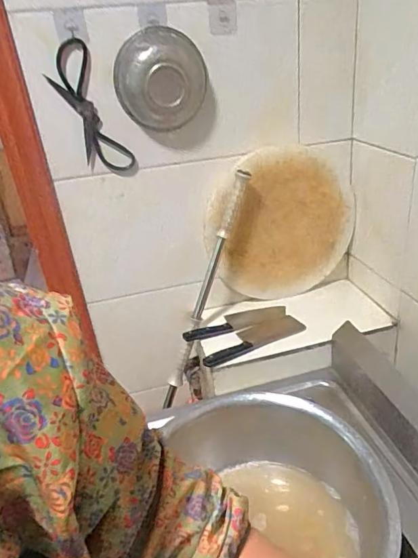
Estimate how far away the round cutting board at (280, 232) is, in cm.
119.9
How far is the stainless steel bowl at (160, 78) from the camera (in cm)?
92.5
